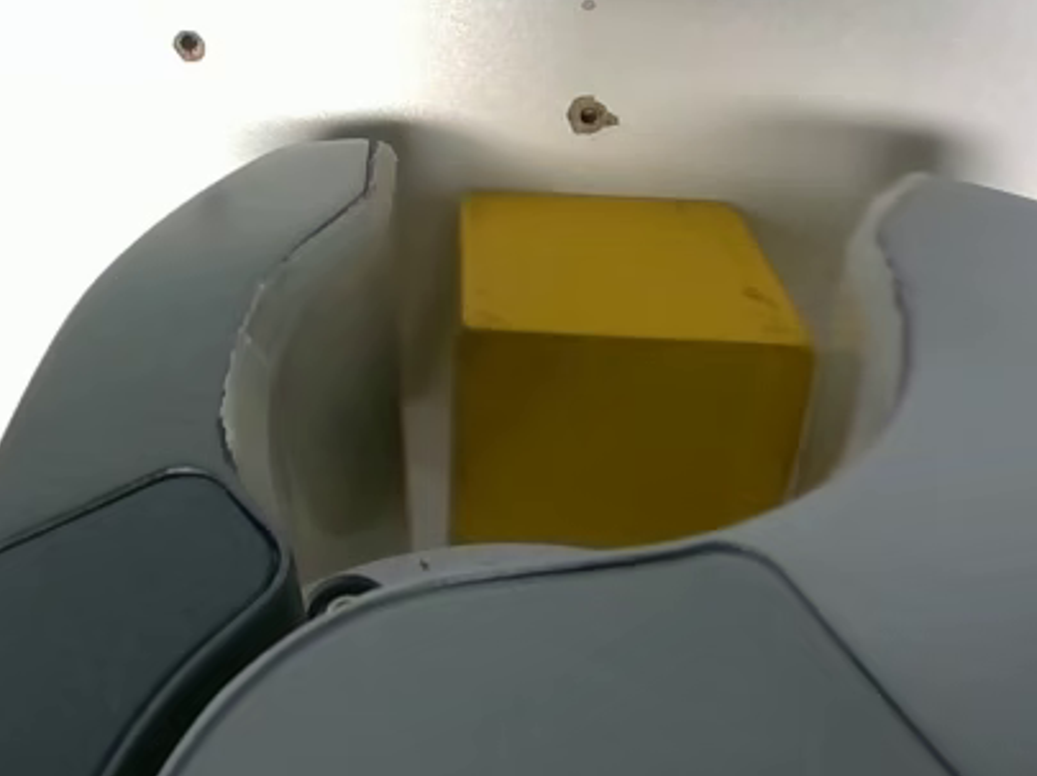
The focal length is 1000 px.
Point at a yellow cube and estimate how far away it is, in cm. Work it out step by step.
Pixel: (623, 367)
Opposite edges: (454, 366), (810, 374)
Size in the image = √((810 − 454)² + (374 − 366)²) = 356 px
Actual size ≈ 3.9 cm
Depth = focal length × actual size ÷ size in the image = 1000 × 3.9 ÷ 356 = 11.0 cm
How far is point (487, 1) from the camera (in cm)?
13.6
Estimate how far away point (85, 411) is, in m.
0.081
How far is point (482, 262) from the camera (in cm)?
12.6
